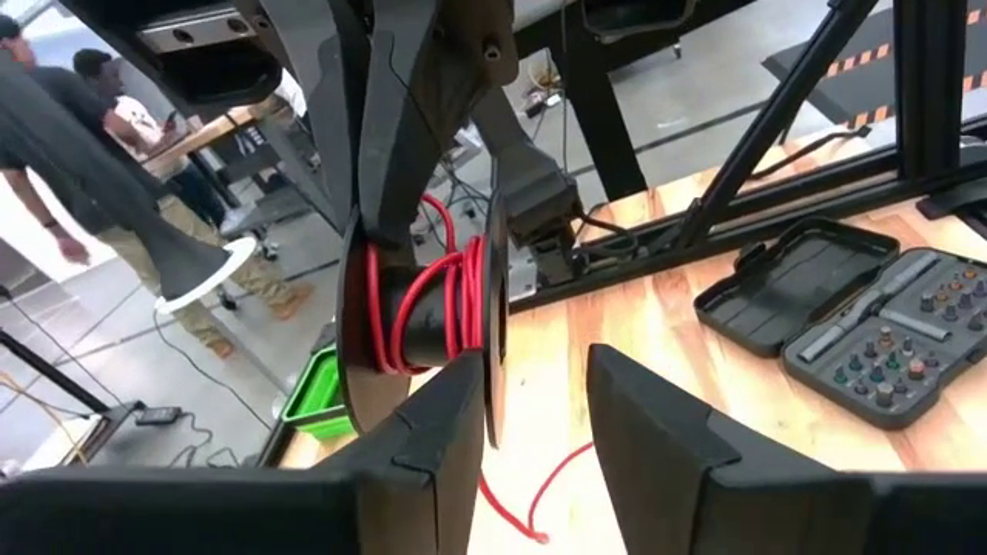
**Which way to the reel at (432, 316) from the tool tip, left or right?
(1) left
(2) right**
1

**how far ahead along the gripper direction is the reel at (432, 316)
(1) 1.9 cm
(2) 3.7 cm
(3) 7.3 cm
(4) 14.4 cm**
1

